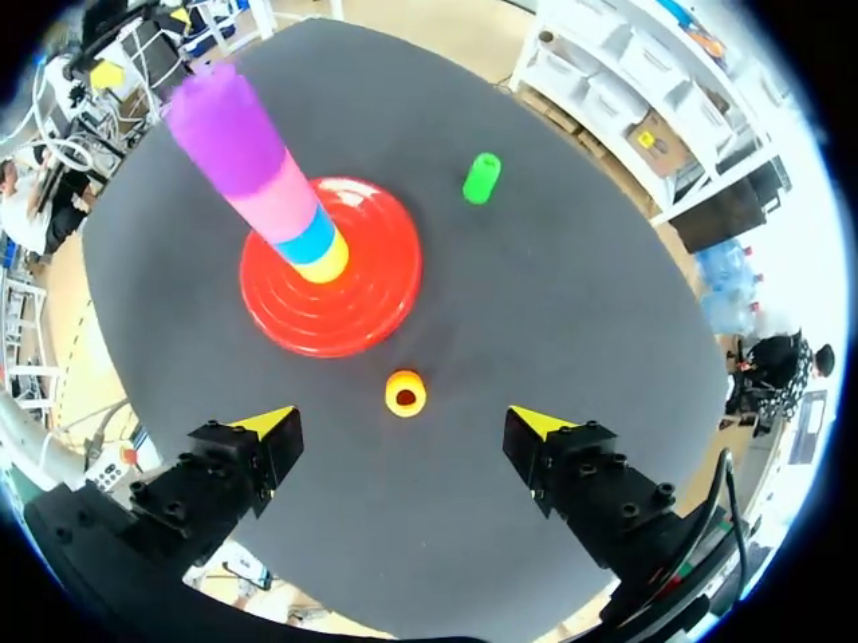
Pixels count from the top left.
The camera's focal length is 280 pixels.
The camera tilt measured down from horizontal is 82°.
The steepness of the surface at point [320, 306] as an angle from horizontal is 3°.
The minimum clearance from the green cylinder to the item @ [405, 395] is 6.8 in.
